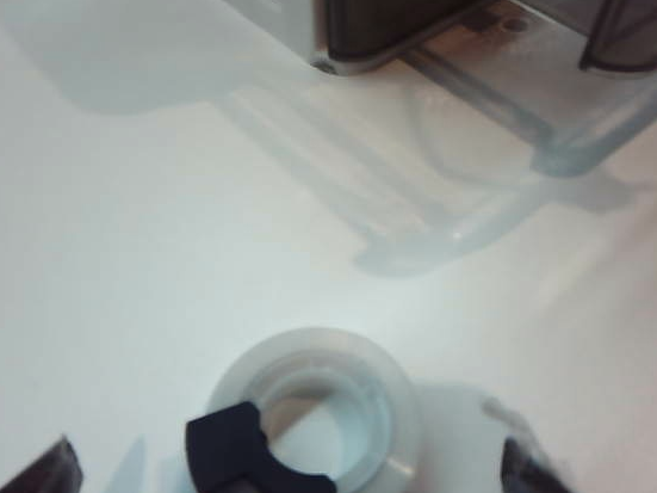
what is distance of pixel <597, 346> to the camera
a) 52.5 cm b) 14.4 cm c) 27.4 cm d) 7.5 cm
b) 14.4 cm
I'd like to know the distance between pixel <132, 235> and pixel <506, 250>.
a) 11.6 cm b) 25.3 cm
a) 11.6 cm
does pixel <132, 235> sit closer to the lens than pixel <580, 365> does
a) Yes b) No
b) No
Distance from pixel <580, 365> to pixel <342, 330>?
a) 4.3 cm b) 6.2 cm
b) 6.2 cm
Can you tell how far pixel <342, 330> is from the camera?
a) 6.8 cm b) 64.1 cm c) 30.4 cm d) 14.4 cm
d) 14.4 cm
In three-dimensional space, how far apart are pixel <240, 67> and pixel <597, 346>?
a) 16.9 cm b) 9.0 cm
a) 16.9 cm
